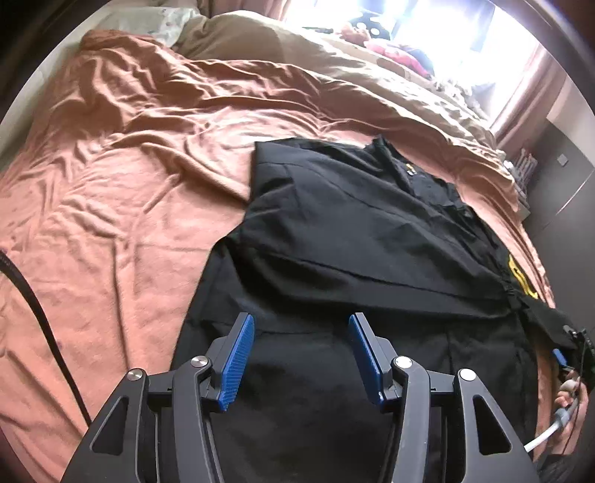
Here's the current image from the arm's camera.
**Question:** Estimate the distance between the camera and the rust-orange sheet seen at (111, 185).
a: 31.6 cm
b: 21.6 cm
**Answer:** b

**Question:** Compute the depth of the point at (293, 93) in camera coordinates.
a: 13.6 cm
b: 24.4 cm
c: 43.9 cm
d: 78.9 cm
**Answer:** c

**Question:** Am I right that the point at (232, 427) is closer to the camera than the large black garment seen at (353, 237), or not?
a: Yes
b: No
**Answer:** a

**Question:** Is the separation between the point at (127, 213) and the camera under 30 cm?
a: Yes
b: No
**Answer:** a

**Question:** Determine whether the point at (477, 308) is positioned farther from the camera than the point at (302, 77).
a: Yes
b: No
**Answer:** b

